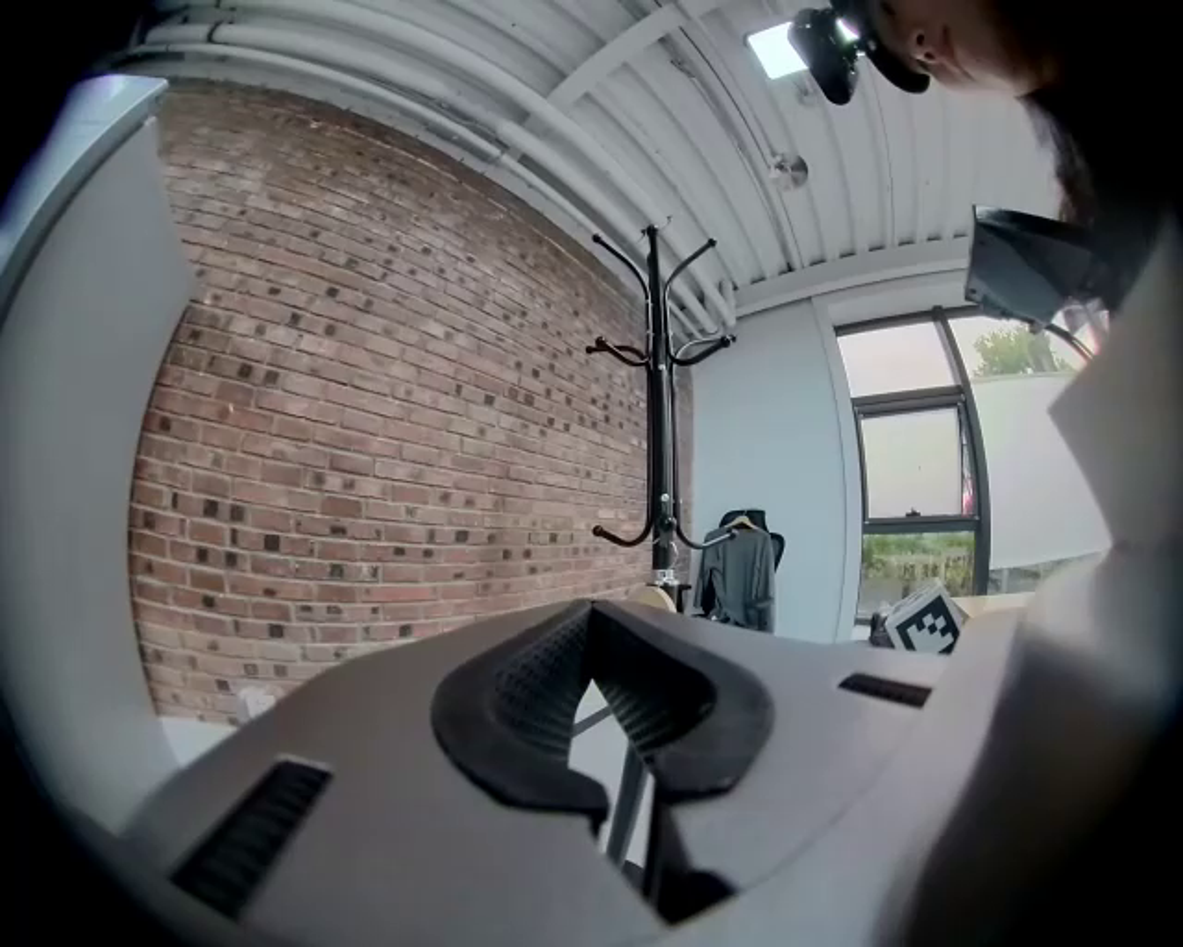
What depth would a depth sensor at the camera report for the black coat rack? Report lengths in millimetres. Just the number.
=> 497
